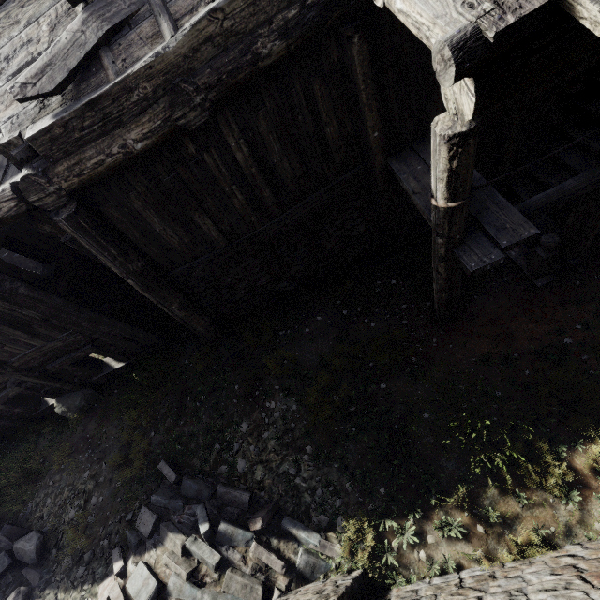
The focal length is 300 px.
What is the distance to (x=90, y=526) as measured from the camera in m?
6.46

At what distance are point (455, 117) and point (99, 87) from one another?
14.1 feet

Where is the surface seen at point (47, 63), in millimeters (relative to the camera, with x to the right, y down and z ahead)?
(-3163, -2964, 3756)

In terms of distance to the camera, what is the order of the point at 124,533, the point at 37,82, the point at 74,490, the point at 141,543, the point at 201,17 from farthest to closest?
the point at 74,490 → the point at 124,533 → the point at 141,543 → the point at 37,82 → the point at 201,17

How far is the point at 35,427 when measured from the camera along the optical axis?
857 cm

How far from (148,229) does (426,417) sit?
597 cm

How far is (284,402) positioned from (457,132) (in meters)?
5.44

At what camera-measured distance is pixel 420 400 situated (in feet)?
17.6

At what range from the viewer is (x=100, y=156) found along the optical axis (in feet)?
13.6

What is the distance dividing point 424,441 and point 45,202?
714cm

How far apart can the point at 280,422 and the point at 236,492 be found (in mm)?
1438

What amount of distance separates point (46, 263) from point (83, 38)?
5.07 meters

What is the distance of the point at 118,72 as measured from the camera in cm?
378

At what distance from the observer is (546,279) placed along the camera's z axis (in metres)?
5.74

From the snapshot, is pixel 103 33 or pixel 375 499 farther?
pixel 375 499

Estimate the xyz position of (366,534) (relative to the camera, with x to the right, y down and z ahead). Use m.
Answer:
(1.05, 3.73, 4.77)

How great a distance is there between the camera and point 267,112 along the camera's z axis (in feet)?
14.4

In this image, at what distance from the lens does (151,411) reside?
743 cm

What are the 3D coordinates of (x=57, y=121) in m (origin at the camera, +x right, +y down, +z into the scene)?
(-3.10, -2.28, 3.84)

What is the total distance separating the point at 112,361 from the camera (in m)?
8.26

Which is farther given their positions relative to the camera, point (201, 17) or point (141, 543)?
point (141, 543)

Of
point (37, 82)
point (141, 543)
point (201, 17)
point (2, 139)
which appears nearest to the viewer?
point (201, 17)

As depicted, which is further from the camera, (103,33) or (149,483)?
(149,483)
